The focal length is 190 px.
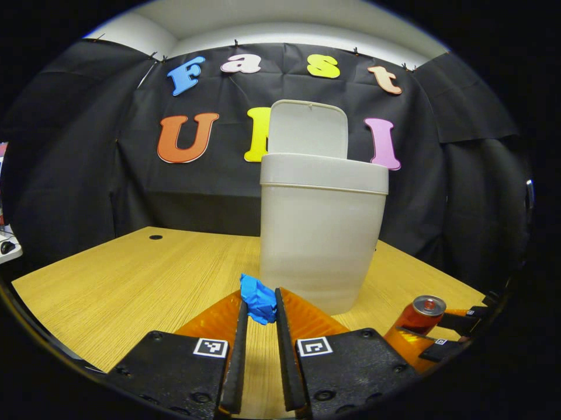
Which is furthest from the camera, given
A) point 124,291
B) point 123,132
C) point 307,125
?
point 123,132

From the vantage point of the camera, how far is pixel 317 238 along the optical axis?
238 millimetres

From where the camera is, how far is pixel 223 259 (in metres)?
0.486

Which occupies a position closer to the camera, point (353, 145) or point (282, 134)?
point (282, 134)

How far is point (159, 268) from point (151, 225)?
474mm

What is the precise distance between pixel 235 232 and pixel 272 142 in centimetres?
47.4

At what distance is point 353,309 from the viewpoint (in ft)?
0.955

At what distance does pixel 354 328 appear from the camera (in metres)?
0.235

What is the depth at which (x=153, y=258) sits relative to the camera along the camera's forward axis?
1.340 feet

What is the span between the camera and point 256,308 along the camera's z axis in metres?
0.111

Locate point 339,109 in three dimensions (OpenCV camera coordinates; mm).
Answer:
(148, -272, 370)

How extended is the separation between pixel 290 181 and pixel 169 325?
30.4 cm

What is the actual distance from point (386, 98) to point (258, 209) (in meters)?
0.970

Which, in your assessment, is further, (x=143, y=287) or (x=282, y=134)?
(x=282, y=134)

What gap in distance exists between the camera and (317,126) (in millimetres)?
388

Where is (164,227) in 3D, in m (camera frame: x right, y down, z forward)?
(-0.520, 0.087, 0.721)

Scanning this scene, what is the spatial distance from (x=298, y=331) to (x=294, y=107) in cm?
44.9

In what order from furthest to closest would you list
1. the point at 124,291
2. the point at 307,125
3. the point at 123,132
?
the point at 123,132 → the point at 307,125 → the point at 124,291

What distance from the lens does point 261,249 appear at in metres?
0.263

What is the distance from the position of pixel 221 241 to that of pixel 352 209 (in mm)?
518

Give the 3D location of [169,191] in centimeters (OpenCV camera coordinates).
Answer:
(-47.7, -9.7, 70.2)

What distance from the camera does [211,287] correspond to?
338 millimetres

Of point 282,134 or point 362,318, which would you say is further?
point 282,134
